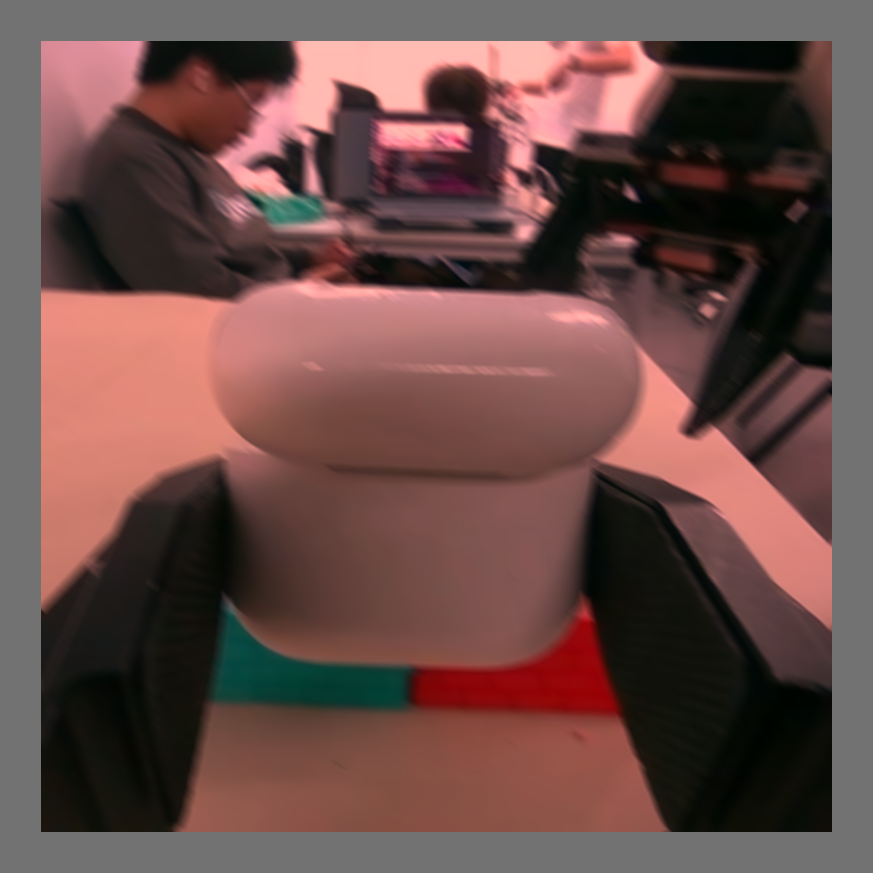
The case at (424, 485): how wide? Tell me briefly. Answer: roughly 5.0 centimeters
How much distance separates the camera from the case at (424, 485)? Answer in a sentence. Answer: It's roughly 8.1 centimeters from the lens.
